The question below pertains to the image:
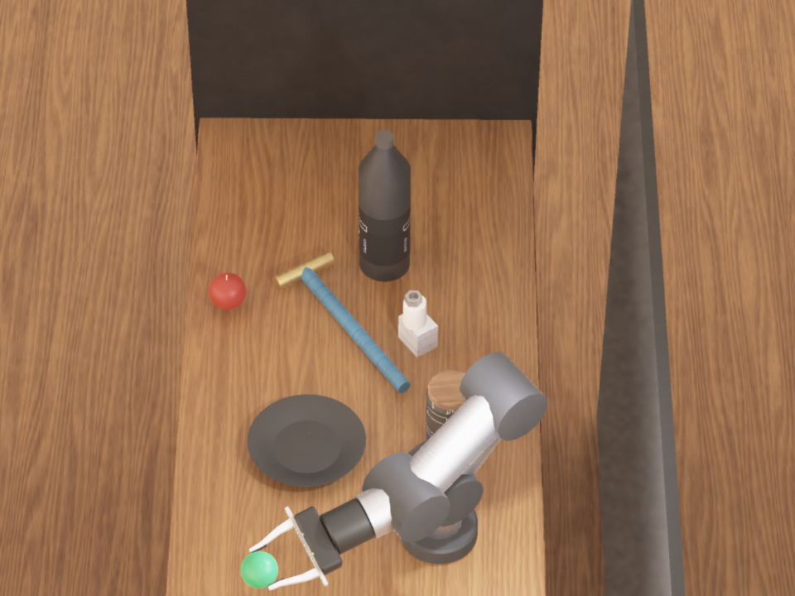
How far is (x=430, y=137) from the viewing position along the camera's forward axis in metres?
5.408

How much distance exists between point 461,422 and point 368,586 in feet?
1.079

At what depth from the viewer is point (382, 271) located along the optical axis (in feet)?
16.922

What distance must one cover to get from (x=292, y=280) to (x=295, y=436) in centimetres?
33.4

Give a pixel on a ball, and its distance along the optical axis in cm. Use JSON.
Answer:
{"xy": [259, 569], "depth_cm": 454.1}

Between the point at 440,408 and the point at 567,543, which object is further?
the point at 567,543

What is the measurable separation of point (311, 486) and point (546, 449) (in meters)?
1.270

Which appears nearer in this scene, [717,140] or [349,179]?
[349,179]

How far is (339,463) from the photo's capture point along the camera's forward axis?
489.9cm

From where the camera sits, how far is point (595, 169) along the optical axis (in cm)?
656.6

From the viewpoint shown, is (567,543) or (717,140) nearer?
(567,543)

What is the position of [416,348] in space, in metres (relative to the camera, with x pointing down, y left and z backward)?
(0.086, -0.031, -5.049)

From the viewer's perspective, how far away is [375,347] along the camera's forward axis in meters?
5.044

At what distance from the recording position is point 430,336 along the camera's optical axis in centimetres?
504.4

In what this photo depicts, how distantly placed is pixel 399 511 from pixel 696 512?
1.504 meters

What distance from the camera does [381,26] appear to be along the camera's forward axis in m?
5.268

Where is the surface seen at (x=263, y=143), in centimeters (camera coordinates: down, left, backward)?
(-27.7, 24.0, -539.8)

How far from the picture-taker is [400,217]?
506.8 centimetres

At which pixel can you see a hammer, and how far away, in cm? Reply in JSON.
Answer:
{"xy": [340, 314], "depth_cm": 509.5}
